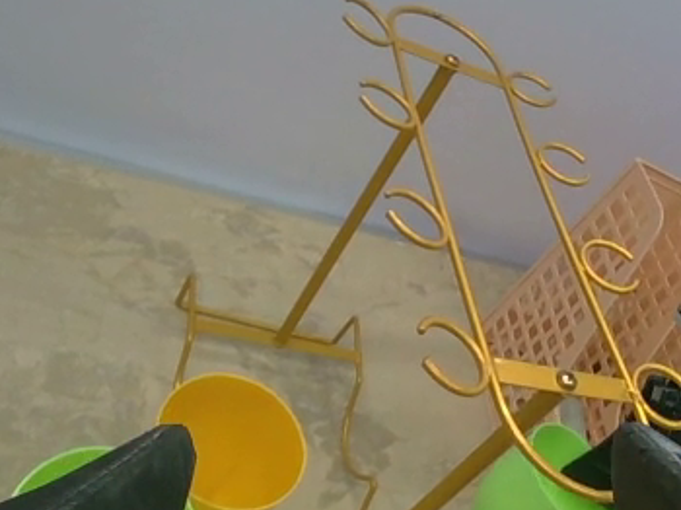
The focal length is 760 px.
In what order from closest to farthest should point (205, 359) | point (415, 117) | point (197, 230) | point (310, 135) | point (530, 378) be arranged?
point (530, 378)
point (415, 117)
point (205, 359)
point (197, 230)
point (310, 135)

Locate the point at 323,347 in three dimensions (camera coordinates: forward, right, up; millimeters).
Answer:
(713, -14, -87)

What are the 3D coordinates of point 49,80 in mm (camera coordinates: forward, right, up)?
(717, -254, 152)

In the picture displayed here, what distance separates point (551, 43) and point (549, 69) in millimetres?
31

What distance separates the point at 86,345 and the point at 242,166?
0.927 feet

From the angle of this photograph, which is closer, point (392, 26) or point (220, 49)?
point (392, 26)

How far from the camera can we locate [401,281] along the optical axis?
84.5 centimetres

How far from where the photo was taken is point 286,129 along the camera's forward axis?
2.614 feet

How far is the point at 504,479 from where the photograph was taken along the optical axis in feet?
1.66

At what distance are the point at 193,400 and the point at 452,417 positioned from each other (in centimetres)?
37.0

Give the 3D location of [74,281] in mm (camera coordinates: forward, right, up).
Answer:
(644, -212, -23)

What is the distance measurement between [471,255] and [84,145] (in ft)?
1.52

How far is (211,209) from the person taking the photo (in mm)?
779

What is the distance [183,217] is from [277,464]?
36.5 cm

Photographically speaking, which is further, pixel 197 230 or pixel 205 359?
pixel 197 230

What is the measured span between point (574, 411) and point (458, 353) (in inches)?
5.54

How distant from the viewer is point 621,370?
0.32 metres

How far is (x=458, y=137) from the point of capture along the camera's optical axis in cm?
84.1

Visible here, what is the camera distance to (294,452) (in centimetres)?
43.1

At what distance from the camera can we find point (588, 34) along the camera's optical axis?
76.3cm

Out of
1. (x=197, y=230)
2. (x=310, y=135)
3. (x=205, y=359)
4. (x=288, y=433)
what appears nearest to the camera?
(x=288, y=433)

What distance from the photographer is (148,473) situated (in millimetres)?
129

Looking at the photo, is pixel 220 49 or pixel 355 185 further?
pixel 355 185
